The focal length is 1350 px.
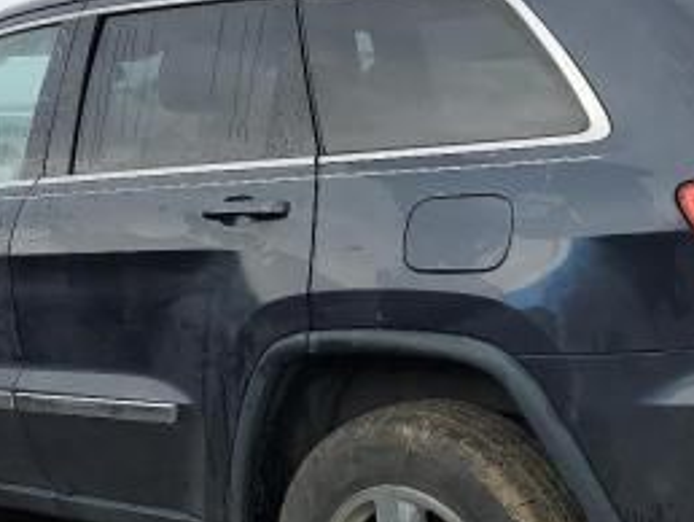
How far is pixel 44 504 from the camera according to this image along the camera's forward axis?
3.88 metres

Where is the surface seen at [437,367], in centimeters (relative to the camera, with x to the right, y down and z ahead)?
(20, 24, 305)

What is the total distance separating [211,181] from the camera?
3357 mm

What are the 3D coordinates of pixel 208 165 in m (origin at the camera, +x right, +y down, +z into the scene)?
(-0.35, -0.24, 3.40)

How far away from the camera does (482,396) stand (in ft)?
9.93

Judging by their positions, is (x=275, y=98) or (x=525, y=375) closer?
(x=525, y=375)

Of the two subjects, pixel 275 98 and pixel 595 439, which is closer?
pixel 595 439

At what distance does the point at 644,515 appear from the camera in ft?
8.91

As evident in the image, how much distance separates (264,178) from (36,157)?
0.89 m

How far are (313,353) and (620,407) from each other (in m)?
0.75

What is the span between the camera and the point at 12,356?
3822mm

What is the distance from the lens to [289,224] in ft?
10.4

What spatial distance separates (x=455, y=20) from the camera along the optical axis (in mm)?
3078

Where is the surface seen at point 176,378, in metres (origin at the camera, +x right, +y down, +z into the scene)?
(-0.43, 0.30, 3.40)

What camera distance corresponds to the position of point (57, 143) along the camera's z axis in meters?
3.77

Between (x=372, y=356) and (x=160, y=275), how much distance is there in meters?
0.65

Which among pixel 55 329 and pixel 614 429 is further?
pixel 55 329

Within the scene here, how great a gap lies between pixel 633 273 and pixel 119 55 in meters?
1.70

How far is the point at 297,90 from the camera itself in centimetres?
330

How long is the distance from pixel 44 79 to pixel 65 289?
652mm

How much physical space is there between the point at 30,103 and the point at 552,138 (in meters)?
1.72
